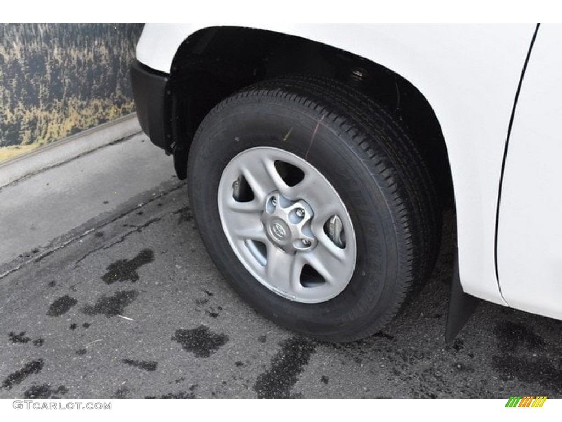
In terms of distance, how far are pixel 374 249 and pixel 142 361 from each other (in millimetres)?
891

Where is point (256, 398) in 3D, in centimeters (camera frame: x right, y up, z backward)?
(-8, -60, -187)

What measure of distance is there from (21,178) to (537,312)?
247cm

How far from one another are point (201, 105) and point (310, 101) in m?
0.65

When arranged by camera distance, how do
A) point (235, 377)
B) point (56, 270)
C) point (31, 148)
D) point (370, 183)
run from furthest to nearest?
point (31, 148) → point (56, 270) → point (235, 377) → point (370, 183)

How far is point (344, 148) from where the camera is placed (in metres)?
1.65

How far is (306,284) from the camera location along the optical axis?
2.01 meters

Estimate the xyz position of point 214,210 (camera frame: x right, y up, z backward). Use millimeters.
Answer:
(-240, 3, -2105)

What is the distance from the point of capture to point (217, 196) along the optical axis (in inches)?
81.5

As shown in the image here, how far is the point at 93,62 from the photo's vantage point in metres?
3.05

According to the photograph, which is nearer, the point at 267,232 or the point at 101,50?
the point at 267,232

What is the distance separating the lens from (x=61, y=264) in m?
2.46

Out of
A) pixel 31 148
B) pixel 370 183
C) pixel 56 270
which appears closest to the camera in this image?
pixel 370 183

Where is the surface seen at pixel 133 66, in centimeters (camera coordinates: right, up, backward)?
(-54, 53, -216)

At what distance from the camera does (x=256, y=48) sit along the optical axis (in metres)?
2.12

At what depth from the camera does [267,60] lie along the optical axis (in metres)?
2.21

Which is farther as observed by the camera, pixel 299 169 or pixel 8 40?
pixel 8 40

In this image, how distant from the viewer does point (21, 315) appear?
2201 mm

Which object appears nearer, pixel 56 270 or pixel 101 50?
pixel 56 270

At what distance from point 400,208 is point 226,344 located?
0.82 metres

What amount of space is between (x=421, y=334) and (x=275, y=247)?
2.04 feet

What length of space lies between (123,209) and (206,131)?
103 centimetres

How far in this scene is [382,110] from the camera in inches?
69.0
